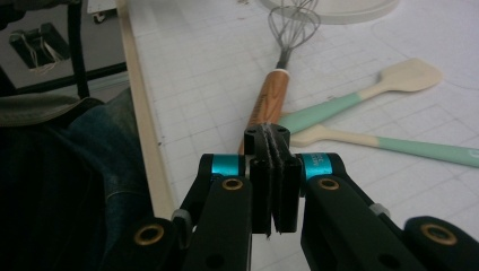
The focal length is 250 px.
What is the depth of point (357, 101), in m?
0.214
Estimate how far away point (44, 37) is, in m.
1.402
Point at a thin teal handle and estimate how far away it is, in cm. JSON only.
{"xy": [461, 155], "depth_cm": 17.6}
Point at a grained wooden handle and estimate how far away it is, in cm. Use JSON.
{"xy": [267, 110], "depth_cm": 17.6}
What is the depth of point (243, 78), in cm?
25.7
